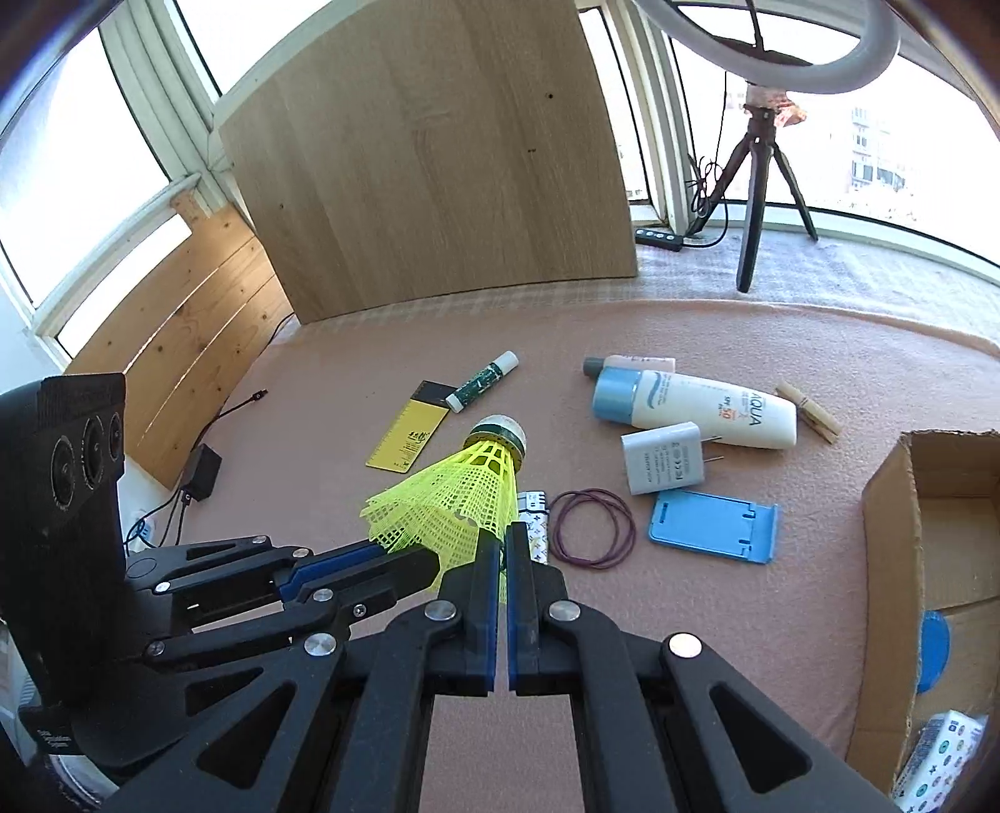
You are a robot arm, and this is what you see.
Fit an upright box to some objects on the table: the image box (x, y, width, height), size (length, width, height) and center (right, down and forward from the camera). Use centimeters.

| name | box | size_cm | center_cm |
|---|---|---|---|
| white power adapter | [621, 422, 85, 73] | [4.8, 2.6, 3.5] | [9.9, 3.5, 21.6] |

